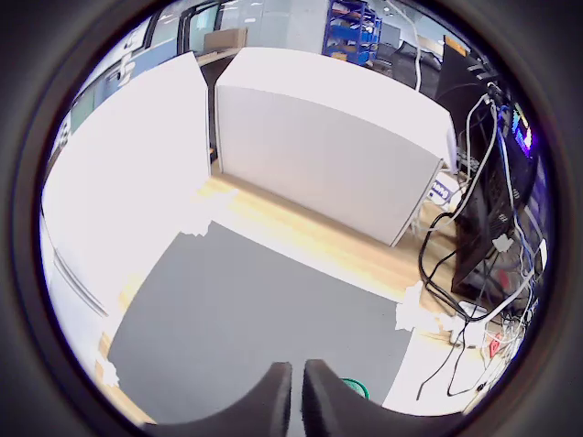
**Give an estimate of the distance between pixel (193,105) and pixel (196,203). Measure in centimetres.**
17.6 centimeters

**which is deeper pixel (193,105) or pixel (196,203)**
pixel (196,203)

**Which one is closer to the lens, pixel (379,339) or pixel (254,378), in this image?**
pixel (254,378)

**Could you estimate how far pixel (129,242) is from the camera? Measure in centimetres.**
30.2 centimeters

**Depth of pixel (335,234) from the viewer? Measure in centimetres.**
40.4 centimeters

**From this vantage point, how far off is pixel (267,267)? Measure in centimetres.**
35.9 centimeters

